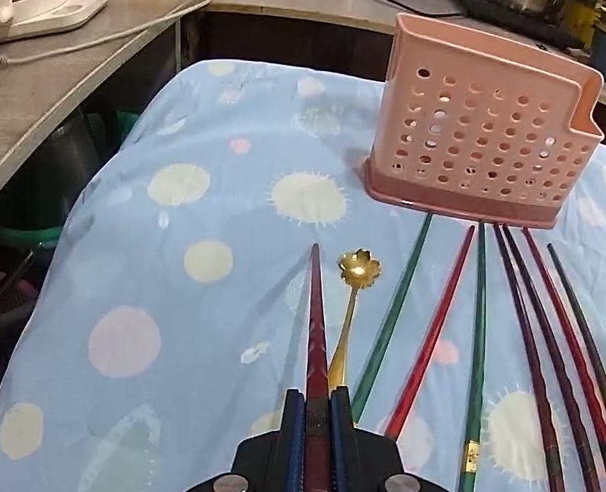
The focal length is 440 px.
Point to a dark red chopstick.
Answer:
[314,316]

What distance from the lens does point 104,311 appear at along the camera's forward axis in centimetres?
25.8

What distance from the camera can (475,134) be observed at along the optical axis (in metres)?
0.305

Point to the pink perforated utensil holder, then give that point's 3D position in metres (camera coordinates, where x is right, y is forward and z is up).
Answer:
[479, 138], at (0.134, 0.311, 0.085)

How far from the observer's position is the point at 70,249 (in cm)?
29.9

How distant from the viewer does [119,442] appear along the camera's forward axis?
0.202m

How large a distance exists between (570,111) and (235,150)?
0.284 m

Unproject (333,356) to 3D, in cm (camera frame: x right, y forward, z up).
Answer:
(1.9, 25.7, -6.6)

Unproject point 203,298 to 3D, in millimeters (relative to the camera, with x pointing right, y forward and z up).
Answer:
(-64, 274, -33)

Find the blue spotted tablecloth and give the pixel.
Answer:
(173, 323)

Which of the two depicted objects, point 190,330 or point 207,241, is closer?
point 190,330

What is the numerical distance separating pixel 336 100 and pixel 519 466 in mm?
389

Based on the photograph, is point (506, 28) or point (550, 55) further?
point (506, 28)

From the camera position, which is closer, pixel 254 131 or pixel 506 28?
pixel 254 131

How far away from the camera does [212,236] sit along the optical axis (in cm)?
31.2

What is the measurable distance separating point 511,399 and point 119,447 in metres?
0.235

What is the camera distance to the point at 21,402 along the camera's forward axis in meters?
0.207

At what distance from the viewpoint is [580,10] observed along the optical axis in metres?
0.816

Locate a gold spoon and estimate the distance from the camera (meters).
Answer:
[358, 269], 0.297 meters

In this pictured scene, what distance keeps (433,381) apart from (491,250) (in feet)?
0.455

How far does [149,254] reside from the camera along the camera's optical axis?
29.5 centimetres
